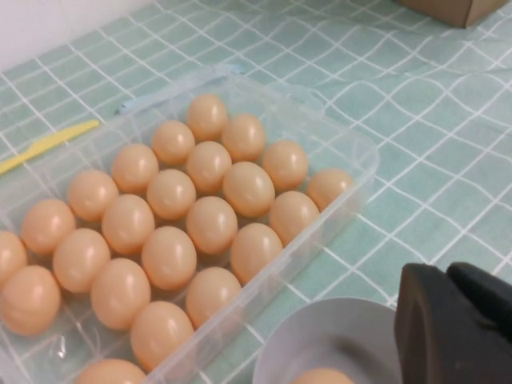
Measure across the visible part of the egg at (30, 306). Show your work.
Physical span ≈ 5.2 cm
Edges: (30, 266), (30, 334)
Apparent span = 334 - 266 = 68 px
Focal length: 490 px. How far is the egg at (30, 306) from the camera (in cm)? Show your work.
Distance = focal length × physical span / apparent span = 490 × 5.2 / 68 = 37.5 cm
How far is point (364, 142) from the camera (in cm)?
40.7
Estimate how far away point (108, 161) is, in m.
0.465
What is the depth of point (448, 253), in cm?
39.3
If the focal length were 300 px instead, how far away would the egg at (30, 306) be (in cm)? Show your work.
Distance = focal length × physical span / apparent span = 300 × 5.2 / 68 = 22.9 cm
